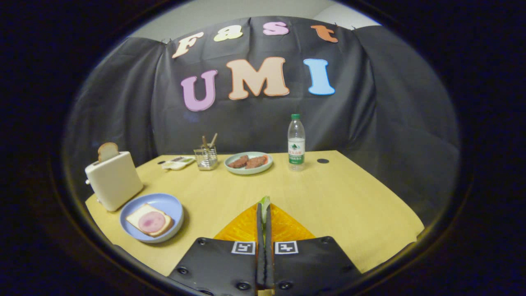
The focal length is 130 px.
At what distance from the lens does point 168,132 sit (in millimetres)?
862

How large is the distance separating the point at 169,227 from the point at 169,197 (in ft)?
0.394

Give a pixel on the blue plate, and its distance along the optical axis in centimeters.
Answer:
[173, 205], 26.9 centimeters

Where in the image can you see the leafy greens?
(264, 204)

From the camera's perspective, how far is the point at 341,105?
0.693 metres

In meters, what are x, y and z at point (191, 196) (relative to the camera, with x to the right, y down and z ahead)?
(-0.232, 0.156, 0.354)

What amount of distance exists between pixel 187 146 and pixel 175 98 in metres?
0.445

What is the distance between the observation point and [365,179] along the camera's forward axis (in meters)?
0.381

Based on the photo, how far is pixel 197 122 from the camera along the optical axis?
33.09 inches

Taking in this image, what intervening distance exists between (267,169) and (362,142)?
709 mm

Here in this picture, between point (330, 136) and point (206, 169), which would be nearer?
point (206, 169)

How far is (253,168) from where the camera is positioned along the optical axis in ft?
1.711

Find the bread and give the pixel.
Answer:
(149, 220)

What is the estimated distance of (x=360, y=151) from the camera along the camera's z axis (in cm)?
77.2

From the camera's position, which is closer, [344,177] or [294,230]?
[294,230]

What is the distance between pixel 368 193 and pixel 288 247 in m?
0.381

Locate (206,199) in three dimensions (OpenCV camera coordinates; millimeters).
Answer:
(-177, 156, 346)

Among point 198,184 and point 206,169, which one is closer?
point 198,184

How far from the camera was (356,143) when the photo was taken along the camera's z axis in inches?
30.09

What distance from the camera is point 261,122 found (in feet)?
2.676
